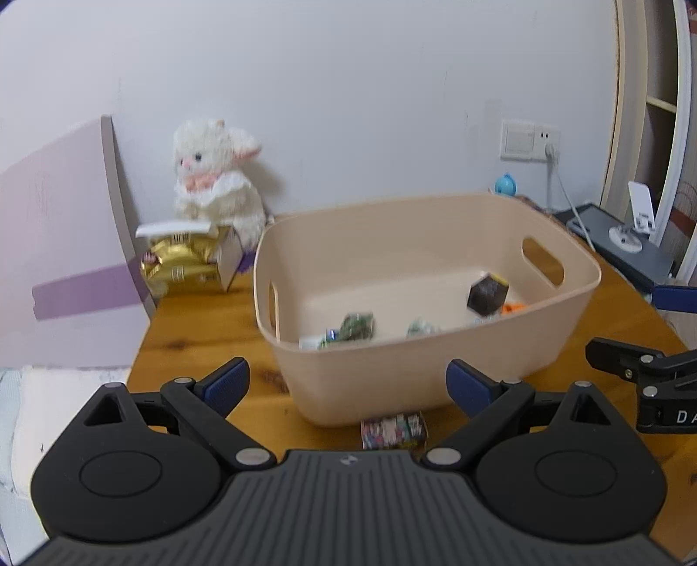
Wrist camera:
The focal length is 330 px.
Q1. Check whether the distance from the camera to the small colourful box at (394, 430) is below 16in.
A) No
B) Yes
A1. B) Yes

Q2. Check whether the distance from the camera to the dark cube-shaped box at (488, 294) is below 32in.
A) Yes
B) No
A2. A) Yes

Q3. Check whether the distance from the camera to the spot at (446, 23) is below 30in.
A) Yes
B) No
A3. A) Yes

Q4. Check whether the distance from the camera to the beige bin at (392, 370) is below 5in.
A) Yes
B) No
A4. B) No

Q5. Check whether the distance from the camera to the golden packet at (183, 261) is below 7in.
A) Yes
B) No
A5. B) No

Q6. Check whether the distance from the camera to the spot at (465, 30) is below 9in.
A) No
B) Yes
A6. A) No

